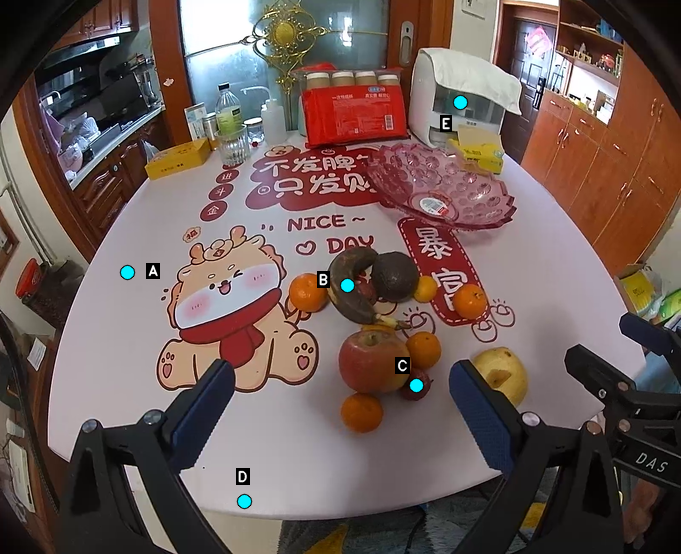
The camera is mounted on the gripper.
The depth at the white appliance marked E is 49.8 cm.
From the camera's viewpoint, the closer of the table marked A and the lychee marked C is the lychee.
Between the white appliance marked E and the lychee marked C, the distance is 68.0 cm.
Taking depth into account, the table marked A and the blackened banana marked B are 39.4 cm apart.
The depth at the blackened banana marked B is 28.1 cm.
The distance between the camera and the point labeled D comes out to 18.3 cm.
